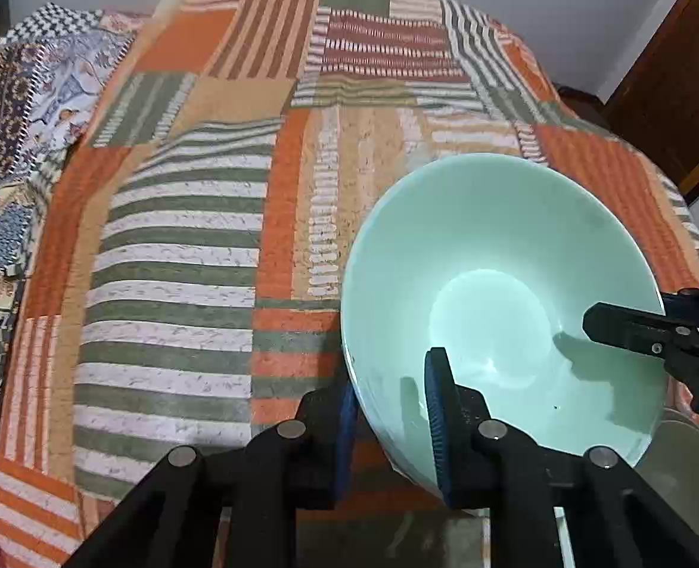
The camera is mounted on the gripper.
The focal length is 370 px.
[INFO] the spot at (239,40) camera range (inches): 15.8
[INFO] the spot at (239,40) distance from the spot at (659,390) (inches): 22.0
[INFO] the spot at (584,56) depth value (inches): 56.1
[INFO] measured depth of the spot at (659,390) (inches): 4.5
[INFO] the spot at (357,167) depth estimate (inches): 9.6
